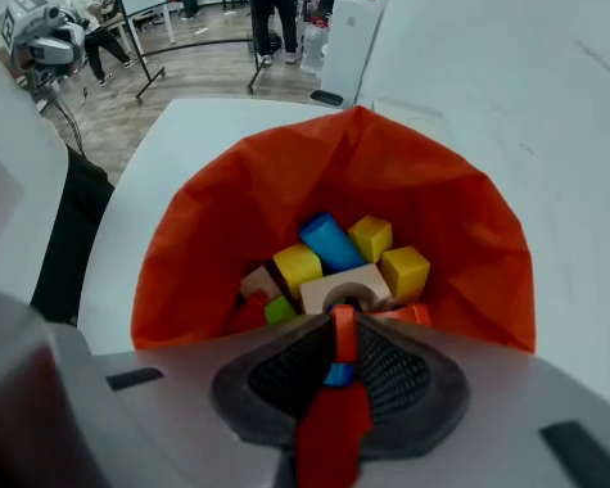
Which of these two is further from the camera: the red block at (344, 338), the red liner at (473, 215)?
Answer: The red block
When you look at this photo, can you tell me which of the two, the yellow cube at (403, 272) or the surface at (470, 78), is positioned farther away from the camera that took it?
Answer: The surface at (470, 78)
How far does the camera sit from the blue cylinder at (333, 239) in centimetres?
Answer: Roughly 14.9 centimeters
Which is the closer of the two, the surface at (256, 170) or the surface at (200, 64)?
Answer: The surface at (256, 170)
